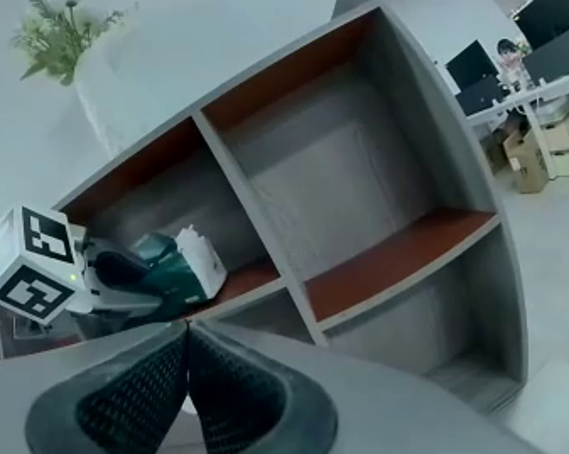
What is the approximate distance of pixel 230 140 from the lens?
388 mm

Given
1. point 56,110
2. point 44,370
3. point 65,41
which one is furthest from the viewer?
point 56,110

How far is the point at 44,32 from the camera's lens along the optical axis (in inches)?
7.77

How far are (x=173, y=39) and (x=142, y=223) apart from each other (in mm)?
345

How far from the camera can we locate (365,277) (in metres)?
0.340

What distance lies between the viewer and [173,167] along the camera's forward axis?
1.269 feet

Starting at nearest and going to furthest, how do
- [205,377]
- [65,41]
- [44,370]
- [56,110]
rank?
1. [44,370]
2. [205,377]
3. [65,41]
4. [56,110]

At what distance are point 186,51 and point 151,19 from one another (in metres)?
0.116

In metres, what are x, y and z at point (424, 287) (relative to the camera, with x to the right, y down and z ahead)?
(0.239, 0.102, 0.438)

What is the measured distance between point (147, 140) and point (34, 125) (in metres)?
0.417

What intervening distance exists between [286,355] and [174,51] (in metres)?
0.479

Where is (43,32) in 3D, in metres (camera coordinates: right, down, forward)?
(-0.332, -0.292, 0.196)

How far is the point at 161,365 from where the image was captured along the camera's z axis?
3.13 inches

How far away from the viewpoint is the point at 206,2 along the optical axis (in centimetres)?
34.6

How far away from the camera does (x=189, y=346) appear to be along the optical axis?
0.098 metres

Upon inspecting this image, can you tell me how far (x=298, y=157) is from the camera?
0.397 metres

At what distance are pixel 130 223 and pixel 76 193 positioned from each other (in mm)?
146

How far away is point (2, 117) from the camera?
34.0 cm

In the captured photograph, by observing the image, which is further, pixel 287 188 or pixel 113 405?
pixel 287 188

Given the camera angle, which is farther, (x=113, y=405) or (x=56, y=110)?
(x=56, y=110)

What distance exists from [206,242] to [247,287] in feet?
0.263

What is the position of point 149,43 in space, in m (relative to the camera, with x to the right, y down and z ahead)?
(-0.225, -0.341, 0.349)
